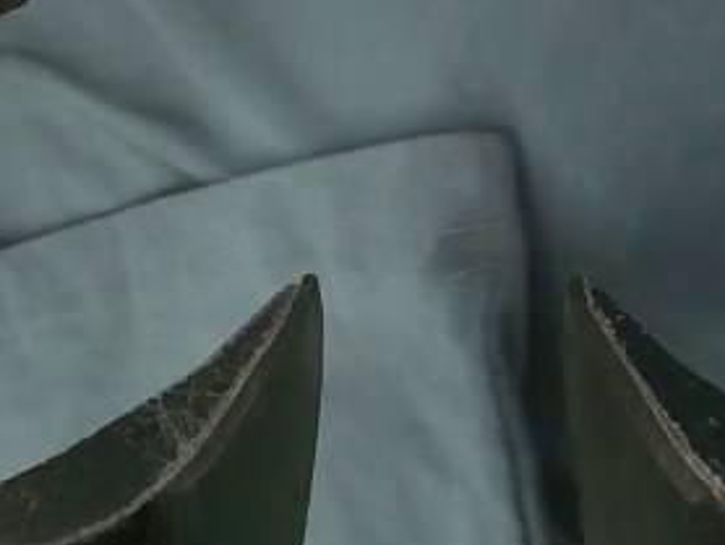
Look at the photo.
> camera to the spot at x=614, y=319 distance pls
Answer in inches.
roughly 5.0 in
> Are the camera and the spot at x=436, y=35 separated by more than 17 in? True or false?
false
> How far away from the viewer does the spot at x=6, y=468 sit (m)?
roughly 0.294 m
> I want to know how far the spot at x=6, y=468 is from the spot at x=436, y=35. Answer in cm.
roughly 18.7 cm
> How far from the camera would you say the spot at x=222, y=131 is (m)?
roughly 0.213 m
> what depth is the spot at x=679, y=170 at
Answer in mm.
roughly 153 mm
